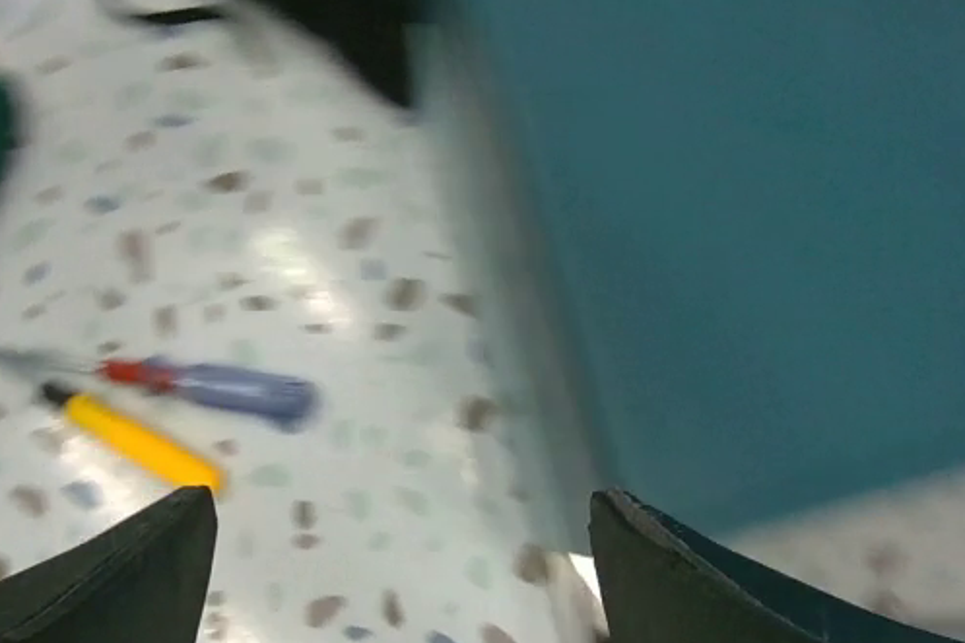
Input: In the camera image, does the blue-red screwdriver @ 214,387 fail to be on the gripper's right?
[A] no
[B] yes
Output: [B]
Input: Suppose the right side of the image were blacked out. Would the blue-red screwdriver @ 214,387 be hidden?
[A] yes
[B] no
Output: [B]
